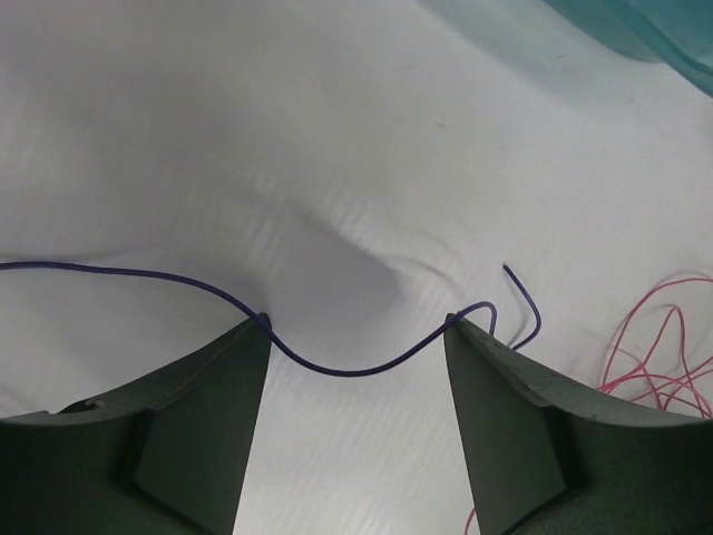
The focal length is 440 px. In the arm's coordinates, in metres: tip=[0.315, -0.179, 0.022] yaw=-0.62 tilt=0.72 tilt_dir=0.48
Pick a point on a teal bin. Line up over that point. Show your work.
Teal bin: pixel (647, 30)
Going straight down, the gripper lands at: (329, 317)
Offset right in the image ≈ 0.053 m
Offset up in the image ≈ 0.084 m
Image right, in the arm's axes = (cos(yaw), sin(yaw)) = (cos(-0.62), sin(-0.62)) = (0.814, -0.581)
Image up, in the arm's axes = (-sin(yaw), cos(yaw)) = (0.581, 0.814)
Move = offset right · image right + offset up · image up = 0.053 · (0.814, -0.581) + 0.084 · (0.581, 0.814) = (0.092, 0.038) m
Target = tip + move = (0.315, -0.179) + (0.092, 0.038) = (0.407, -0.141) m
Distance to move = √(0.092² + 0.038²) = 0.100 m
Lined up before the move (within 0.02 m)? 0.100 ≥ 0.02, so no
